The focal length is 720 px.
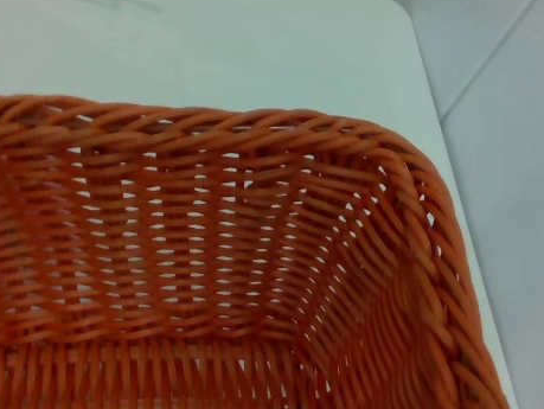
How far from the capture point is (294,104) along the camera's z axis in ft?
1.49

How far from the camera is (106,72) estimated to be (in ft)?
1.29

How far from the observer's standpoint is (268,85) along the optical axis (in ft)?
1.49

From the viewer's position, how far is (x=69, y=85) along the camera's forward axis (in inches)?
14.76

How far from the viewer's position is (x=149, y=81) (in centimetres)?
40.9
